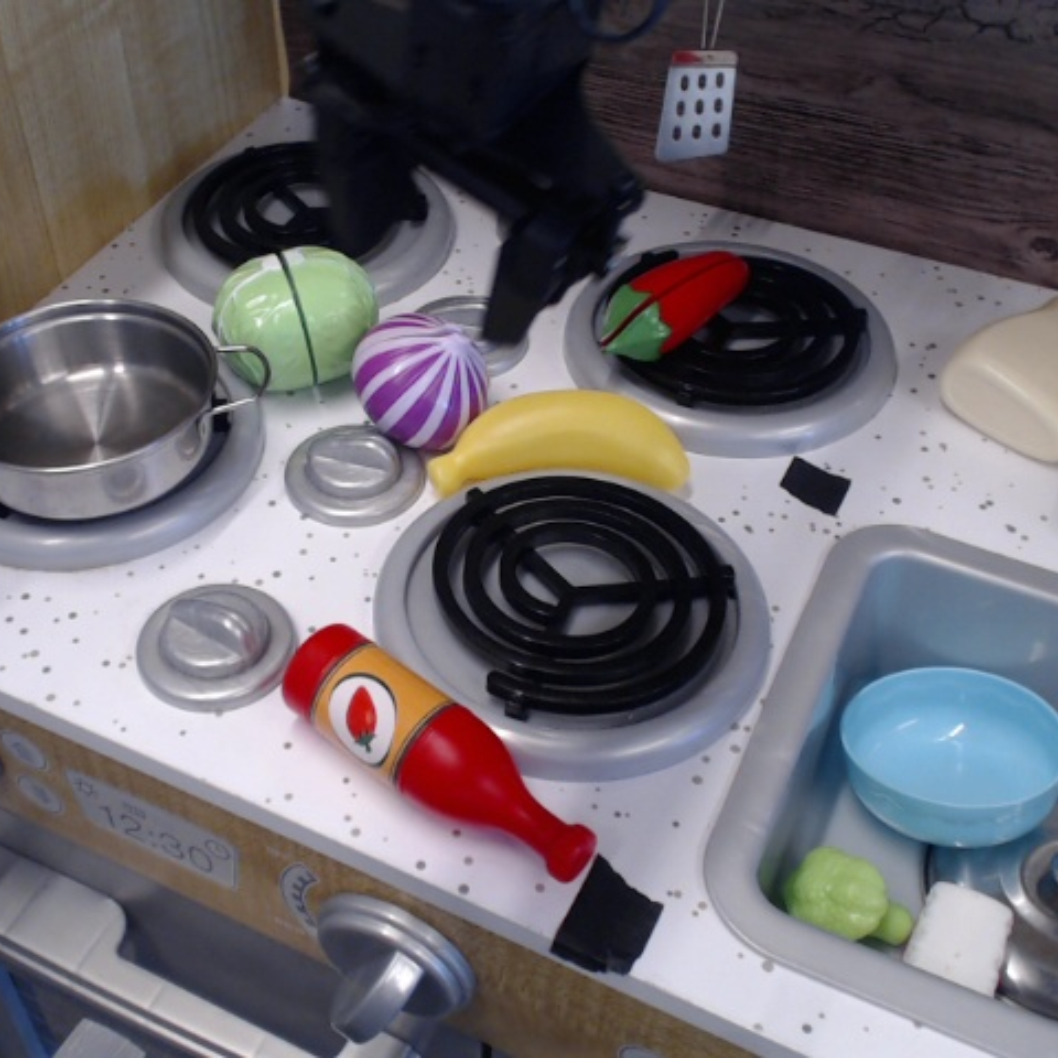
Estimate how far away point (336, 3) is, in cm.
34.5
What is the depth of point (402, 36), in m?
0.341
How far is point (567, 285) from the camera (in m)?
0.374
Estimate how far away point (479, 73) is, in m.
0.312
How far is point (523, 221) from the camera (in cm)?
33.9
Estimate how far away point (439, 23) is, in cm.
30.9
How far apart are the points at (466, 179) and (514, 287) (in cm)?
3.1
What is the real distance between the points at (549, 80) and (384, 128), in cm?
4.8
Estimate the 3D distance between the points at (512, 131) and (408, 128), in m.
0.035
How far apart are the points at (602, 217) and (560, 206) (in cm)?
1.1
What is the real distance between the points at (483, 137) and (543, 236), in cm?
2.8
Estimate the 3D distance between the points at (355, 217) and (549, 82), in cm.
7.6
